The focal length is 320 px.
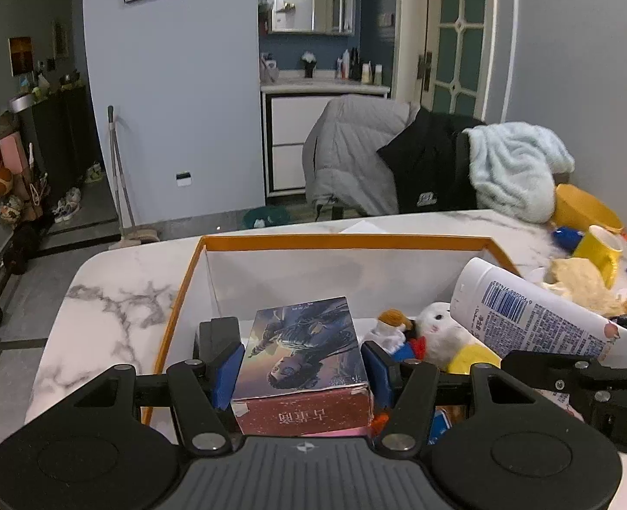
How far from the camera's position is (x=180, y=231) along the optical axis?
1.79 meters

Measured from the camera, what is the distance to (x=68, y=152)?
222.8cm

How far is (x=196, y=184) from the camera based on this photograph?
5.750 feet

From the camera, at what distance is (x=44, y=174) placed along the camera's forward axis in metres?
1.86

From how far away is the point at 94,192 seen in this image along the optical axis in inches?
95.05

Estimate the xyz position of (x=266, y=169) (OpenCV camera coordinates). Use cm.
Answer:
(-27.9, -51.3, 188.4)

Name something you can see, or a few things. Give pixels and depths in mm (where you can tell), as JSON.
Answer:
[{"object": "orange box", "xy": [348, 242], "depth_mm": 299}, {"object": "white marble table", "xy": [110, 301], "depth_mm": 369}, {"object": "yellow mug", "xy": [597, 251]}, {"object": "small card box", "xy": [301, 349], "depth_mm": 136}, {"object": "towel", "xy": [517, 175], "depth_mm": 589}]

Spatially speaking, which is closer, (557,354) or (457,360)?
(557,354)

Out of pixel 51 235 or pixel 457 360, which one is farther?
pixel 51 235

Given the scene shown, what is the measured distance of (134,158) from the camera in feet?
4.99

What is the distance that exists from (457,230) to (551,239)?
9.08 inches

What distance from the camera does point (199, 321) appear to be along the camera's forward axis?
0.27 meters

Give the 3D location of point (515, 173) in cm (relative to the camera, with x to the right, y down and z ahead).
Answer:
(44.2, -18.2, 59.5)

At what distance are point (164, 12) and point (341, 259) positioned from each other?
1634 mm

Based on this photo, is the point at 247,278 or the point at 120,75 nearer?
the point at 247,278

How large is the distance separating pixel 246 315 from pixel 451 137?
617 millimetres

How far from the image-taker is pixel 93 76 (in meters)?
1.18

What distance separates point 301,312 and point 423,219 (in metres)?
0.46
